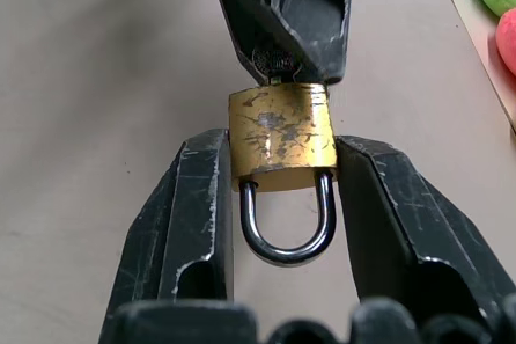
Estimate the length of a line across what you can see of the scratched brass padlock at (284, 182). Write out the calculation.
True span ≈ 3.8 cm
Endpoints: (278, 85), (290, 265)
Span in pixels = √((290 - 278)² + (265 - 85)²) = 180 px
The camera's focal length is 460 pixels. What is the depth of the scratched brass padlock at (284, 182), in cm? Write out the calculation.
Depth = focal length × true span / span in pixels = 460 × 3.8 / 180 = 9.7 cm
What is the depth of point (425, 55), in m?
0.31
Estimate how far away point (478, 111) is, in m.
0.30
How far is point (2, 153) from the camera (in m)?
0.15
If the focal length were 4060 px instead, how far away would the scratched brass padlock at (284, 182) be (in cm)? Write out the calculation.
Depth = focal length × true span / span in pixels = 4060 × 3.8 / 180 = 85.7 cm
